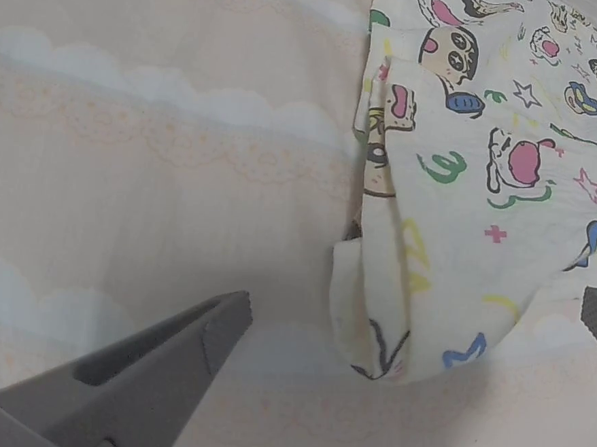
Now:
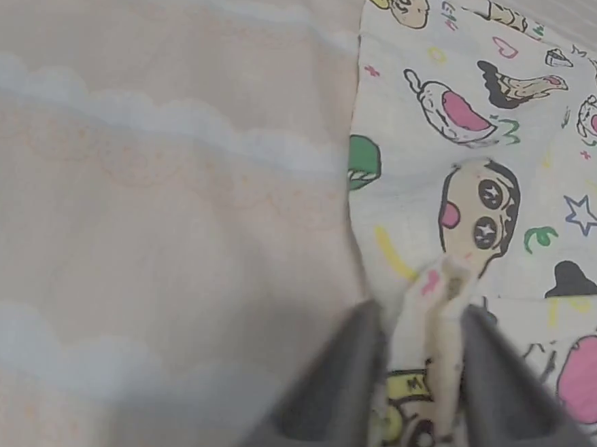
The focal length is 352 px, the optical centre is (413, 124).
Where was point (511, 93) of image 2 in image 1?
[481, 9]
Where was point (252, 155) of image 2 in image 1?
[313, 8]
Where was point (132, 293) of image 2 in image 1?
[244, 66]
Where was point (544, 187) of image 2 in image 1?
[499, 70]
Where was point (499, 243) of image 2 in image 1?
[467, 69]
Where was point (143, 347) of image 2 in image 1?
[253, 95]
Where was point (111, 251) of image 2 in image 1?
[229, 44]
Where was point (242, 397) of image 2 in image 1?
[314, 128]
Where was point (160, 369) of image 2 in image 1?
[263, 107]
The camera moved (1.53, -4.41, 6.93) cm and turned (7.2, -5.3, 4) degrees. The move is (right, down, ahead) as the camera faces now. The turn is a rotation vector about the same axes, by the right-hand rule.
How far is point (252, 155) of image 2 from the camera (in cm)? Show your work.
In image 1: (313, 8)
Lens distortion: too large to triangulate
Estimated depth ~ 11.0 cm
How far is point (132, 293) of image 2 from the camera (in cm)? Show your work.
In image 1: (244, 66)
Lens distortion: too large to triangulate
Estimated depth ~ 6.9 cm
